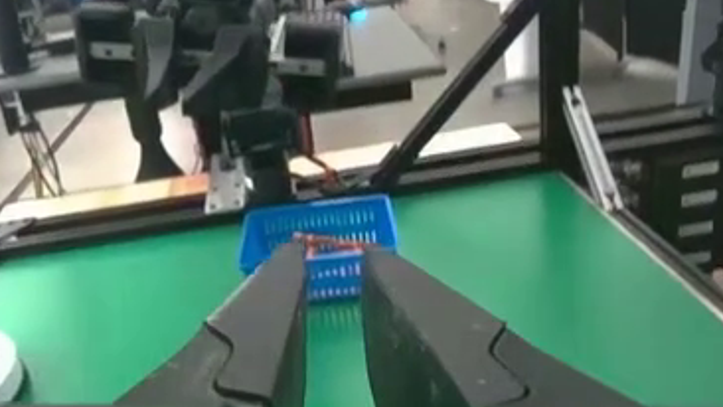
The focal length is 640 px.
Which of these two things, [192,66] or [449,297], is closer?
[449,297]

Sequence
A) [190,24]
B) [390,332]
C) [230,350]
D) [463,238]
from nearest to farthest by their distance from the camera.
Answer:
[230,350] < [390,332] < [190,24] < [463,238]

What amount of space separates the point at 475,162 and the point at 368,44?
20.98 inches

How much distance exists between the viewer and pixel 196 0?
426mm

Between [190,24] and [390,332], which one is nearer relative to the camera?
[390,332]

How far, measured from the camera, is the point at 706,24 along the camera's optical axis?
2364mm

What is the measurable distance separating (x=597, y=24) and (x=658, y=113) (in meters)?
3.217

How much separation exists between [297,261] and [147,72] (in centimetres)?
36.6

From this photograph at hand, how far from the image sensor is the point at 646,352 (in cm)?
53.0

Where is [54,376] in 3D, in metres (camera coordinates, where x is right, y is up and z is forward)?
(-0.278, -0.157, 0.557)

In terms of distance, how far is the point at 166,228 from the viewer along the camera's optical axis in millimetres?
781

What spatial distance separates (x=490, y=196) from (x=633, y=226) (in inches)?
6.11

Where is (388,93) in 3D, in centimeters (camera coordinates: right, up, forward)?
(4.2, 18.9, 110.9)

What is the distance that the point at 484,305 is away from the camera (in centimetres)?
59.9

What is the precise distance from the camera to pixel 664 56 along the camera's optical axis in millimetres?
3408

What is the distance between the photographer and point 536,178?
0.811 metres

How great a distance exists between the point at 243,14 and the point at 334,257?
25.1 centimetres

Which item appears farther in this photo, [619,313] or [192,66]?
[619,313]

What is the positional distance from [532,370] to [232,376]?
0.030m

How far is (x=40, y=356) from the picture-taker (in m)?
0.584

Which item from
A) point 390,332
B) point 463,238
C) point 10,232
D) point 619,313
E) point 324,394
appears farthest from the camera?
point 10,232

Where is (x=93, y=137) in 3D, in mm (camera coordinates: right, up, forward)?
(-1614, 395, 3669)

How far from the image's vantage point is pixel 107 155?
3410mm
